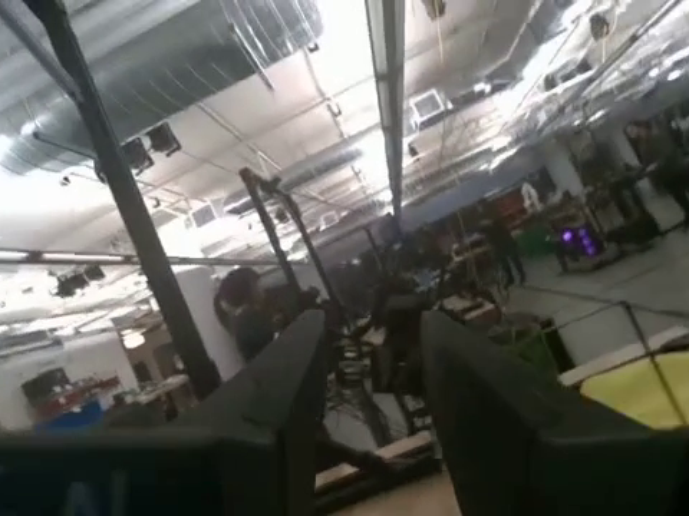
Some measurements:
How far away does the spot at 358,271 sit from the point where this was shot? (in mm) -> approximately 4693 millimeters
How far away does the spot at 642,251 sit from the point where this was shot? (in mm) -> approximately 4608 millimeters
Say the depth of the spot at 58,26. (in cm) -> approximately 76.7 centimeters
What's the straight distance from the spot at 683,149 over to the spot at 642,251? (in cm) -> approximately 103.3 centimeters
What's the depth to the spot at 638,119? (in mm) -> approximately 4571 millimeters
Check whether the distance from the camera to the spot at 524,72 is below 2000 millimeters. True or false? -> false
